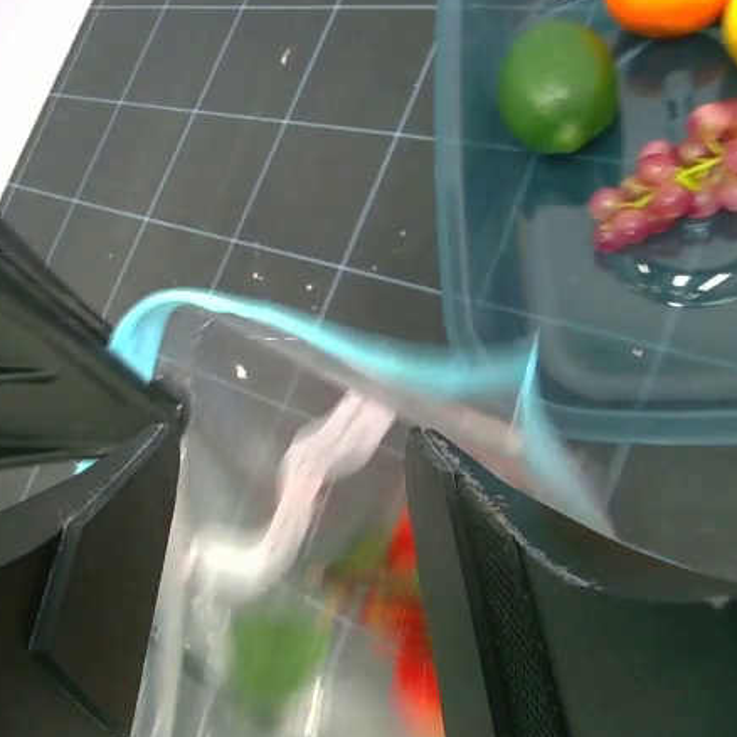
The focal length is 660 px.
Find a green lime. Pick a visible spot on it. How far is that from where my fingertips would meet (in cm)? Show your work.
Where the fingertips would meet: at (288, 445), depth: about 14.9 cm
Green lime: at (557, 96), depth: about 37.3 cm
Ahead = object depth - fingertip depth = 37.3 - 14.9 = 22.4 cm
Right of the fingertips: about 14.9 cm
Down from the fingertips: about -17.1 cm
Total distance = sqrt(ahead^2 + right^2 + down^2) = sqrt(22.4^2 + 14.9^2 + (-17.1)^2) = 31.9 cm
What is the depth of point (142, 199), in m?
0.596
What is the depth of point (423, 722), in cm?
36.4
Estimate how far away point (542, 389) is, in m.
0.387
